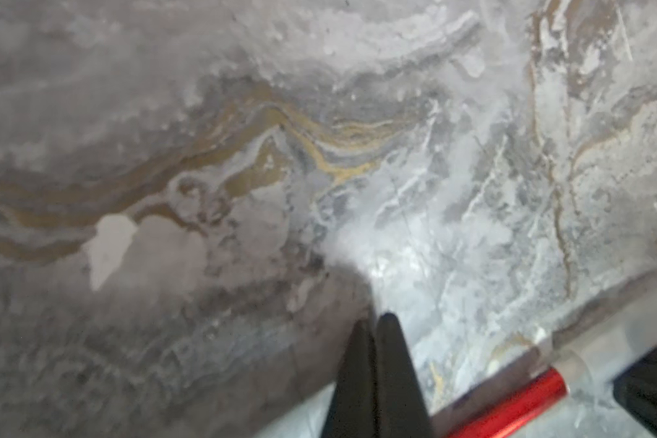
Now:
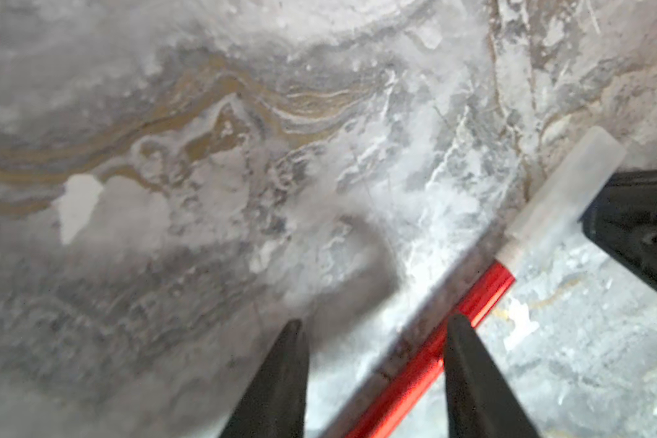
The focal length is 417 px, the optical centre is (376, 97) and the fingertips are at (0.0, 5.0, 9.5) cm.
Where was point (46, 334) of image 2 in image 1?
[72, 387]
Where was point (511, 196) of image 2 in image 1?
[543, 225]
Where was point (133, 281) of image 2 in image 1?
[166, 326]
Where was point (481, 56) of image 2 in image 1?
[521, 85]
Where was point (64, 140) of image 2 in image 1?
[97, 177]
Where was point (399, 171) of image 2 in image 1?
[438, 203]
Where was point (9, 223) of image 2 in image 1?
[35, 269]
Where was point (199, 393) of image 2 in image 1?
out of view
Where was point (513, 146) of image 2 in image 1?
[547, 175]
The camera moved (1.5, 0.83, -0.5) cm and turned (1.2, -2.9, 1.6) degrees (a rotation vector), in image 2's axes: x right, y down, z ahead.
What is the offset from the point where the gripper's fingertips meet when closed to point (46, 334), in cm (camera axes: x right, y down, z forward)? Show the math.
In image 1: (72, 387)
Lens distortion: small
Without the rotation = (72, 387) rotated by (-1.2, 2.9, -1.6) degrees = (107, 398)
Shift in y = 398 - 334 = 64 px
Pixels from centre = 398 - 97 = 301 px
Depth = (focal length * move down - pixels from centre * move ahead) / shift = (417 * 0.83 - 301 * (-0.5)) / 64 = (346.11 - (-150.5)) / 64 = 496.61 / 64 = 7.8 cm
Right of the camera ~ -6.2 cm
Down from the camera ~ 4.1 cm
From the fingertips = (right, down, depth) - fingertips = (-6.2, 4.1, 7.8) - (0.0, 5.0, 9.5) = (-6.2, -0.9, -1.7) cm
Between the fingers? no
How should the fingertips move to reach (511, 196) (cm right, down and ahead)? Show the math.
In image 1: (543, 225)
Lens distortion: small
Without the rotation = (543, 225) rotated by (-1.2, 2.9, -1.6) degrees = (573, 232)
Shift in x = 573 - 511 = 62 px
Pixels from centre = 573 - 376 = 197 px
Depth = (focal length * move right - pixels from centre * move ahead) / shift = (417 * 1.5 - 197 * (-0.5)) / 62 = (625.5 - (-98.5)) / 62 = 724 / 62 = 11.7 cm
Right of the camera ~ 3.8 cm
Down from the camera ~ 2.6 cm
From the fingertips = (right, down, depth) - fingertips = (3.8, 2.6, 11.7) - (0.0, 5.0, 9.5) = (3.8, -2.4, 2.2) cm
Between the fingers? no
